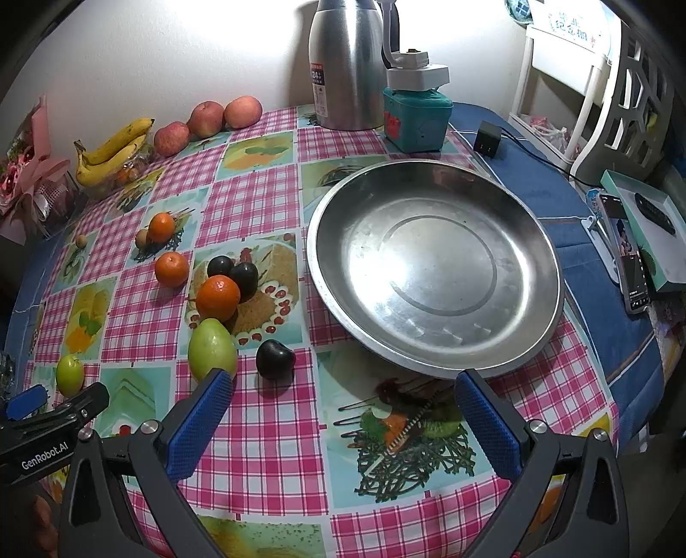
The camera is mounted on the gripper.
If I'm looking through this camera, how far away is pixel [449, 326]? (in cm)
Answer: 19.7 cm
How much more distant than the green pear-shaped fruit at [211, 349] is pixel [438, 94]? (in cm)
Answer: 9.5 cm
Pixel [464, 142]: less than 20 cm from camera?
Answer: no
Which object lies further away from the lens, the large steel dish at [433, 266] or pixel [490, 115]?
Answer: pixel [490, 115]
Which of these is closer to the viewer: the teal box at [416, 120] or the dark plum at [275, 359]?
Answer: the dark plum
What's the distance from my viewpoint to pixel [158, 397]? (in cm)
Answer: 17.5 cm
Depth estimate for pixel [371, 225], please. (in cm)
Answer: 25.3 cm
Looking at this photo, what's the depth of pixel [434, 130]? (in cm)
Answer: 29.0 cm
